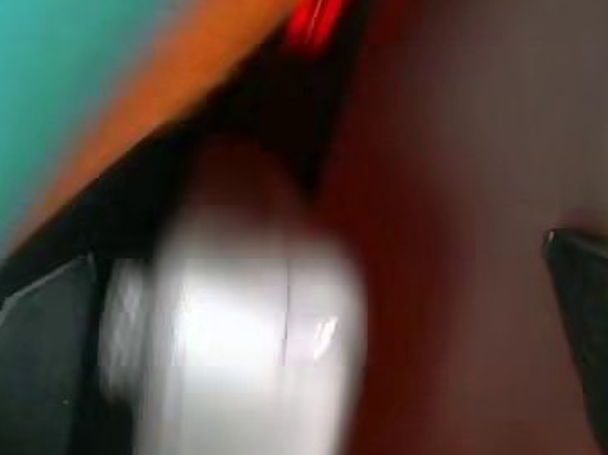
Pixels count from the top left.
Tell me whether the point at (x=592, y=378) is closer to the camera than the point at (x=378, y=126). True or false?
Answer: True
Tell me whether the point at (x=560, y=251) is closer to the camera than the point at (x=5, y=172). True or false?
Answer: False
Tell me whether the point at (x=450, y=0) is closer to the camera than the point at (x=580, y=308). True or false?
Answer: False
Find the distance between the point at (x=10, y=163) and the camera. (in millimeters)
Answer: 85
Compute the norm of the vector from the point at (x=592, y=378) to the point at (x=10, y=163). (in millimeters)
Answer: 83
